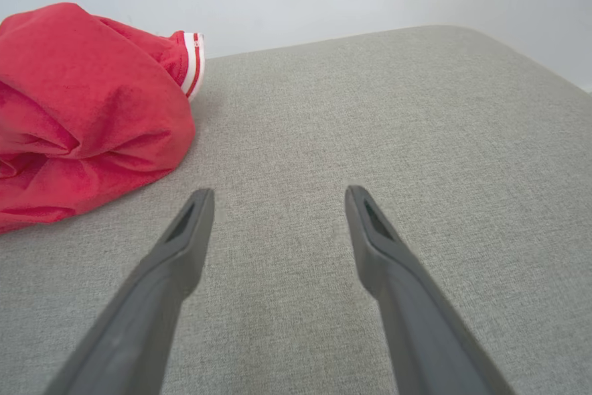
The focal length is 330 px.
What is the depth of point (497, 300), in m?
0.180
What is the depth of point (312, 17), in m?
0.598
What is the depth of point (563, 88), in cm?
32.2
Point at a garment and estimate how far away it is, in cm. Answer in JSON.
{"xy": [61, 122], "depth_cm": 19.3}
